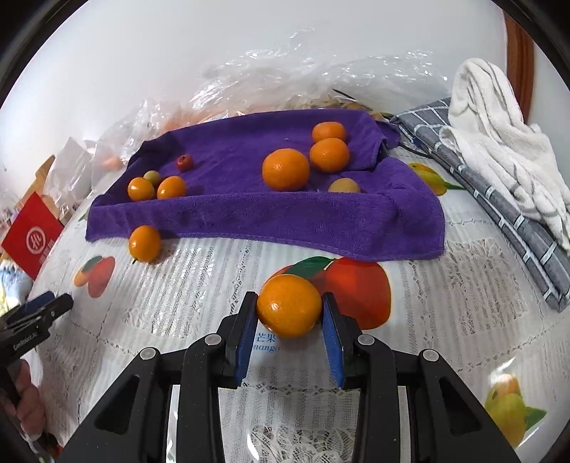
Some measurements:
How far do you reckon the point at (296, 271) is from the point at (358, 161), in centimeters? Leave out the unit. 13.0
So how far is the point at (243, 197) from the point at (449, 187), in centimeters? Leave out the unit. 20.9
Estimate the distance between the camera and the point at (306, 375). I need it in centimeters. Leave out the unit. 10.2
